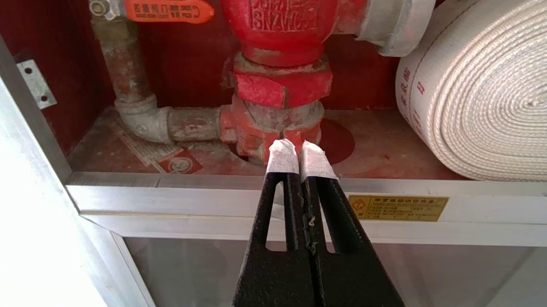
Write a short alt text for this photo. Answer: Gripper in front of a fire hose cabinet
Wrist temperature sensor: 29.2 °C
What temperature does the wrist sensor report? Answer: The wrist sensor reports 29.2 °C.
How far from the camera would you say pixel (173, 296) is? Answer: 441 mm
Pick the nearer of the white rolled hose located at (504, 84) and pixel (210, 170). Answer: The white rolled hose located at (504, 84)
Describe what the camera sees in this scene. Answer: The view looks into a red cabinet with a metal frame, holding a red valve, some pipes and a coiled white fabric hose. An orange-red lever handle is at the top, and a yellow label is stuck to the frame. Two black gripper fingers with white tips reach in from the bottom of the view.
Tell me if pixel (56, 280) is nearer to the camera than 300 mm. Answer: No
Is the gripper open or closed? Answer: The gripper looks nearly closed, with only a small gap between its fingertips.
